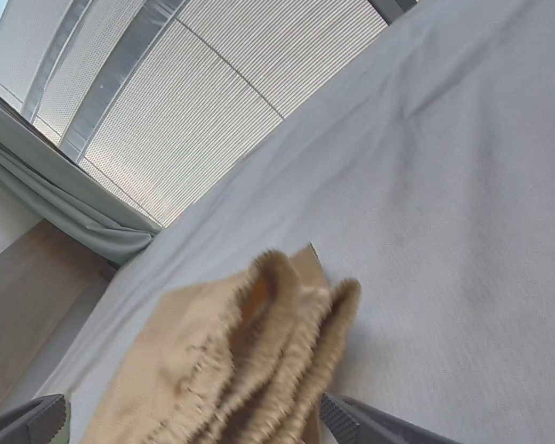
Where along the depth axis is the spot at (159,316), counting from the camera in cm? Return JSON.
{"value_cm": 26.5}
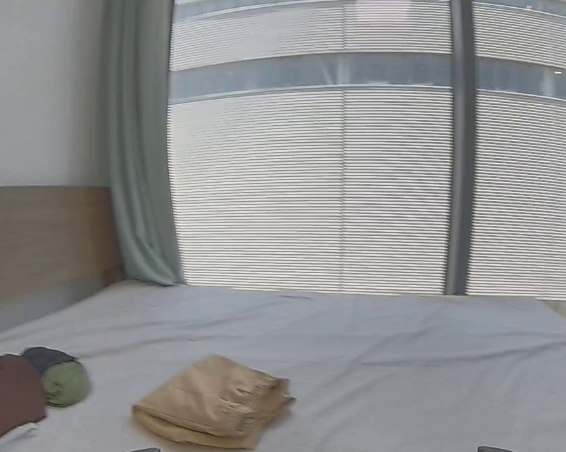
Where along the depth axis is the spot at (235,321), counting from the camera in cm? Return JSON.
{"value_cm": 107.2}
